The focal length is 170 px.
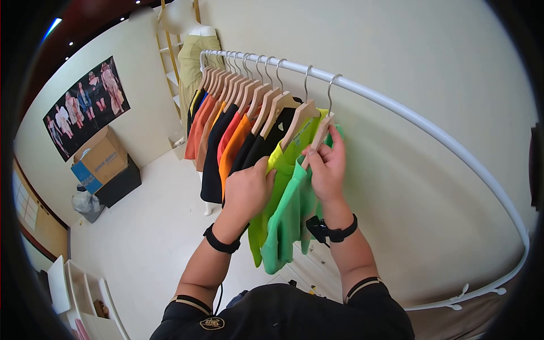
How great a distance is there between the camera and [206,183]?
51.7cm

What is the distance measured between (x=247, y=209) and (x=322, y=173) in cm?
13.9

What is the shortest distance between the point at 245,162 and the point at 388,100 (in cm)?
30.2

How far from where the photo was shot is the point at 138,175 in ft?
6.075

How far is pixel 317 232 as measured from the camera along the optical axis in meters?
0.363

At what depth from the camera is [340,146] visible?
30.0 centimetres

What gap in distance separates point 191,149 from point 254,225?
1.313 feet

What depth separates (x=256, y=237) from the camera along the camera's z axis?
407 mm

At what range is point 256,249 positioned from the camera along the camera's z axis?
425 millimetres

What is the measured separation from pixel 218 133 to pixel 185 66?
2.944 feet

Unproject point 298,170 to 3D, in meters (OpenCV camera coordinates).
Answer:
(0.035, 0.006, 0.298)

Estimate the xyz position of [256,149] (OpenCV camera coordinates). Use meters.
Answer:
(-0.049, -0.038, 0.385)

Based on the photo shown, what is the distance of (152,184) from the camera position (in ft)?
5.829

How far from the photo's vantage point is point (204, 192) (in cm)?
55.1

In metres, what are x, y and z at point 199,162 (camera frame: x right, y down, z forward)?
(-0.271, -0.014, 0.560)

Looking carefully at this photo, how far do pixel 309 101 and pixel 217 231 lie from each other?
31.7 centimetres

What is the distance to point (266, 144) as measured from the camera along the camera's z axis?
0.404 m
